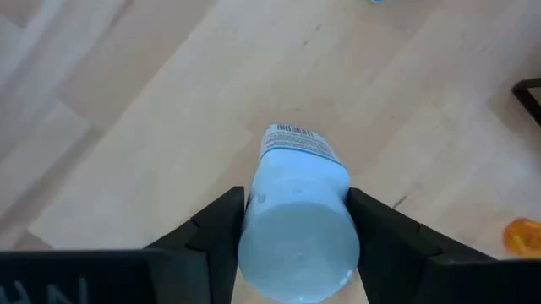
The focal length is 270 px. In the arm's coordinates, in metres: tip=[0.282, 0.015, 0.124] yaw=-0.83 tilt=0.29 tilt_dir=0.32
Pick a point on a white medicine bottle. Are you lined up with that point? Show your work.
White medicine bottle: at (297, 212)
Spot straight below the gripper: (298, 202)
Offset right in the picture: about -0.005 m
Offset up in the picture: about 0.003 m
Picture right, in the arm's axes = (cos(yaw), sin(yaw)) = (cos(-0.83), sin(-0.83)) = (0.675, -0.738)
Picture up, in the arm's axes = (-sin(yaw), cos(yaw)) = (0.738, 0.675)
Move = offset right * picture right + offset up * picture up = -0.005 * (0.675, -0.738) + 0.003 * (0.738, 0.675) = (-0.001, 0.006) m
Goal = tip + move = (0.282, 0.015) + (-0.001, 0.006) = (0.281, 0.021) m
Length of the move = sqrt((-0.001)^2 + 0.006^2) = 0.006 m
Lined up (within 0.02 m)? 0.006 < 0.02, so yes
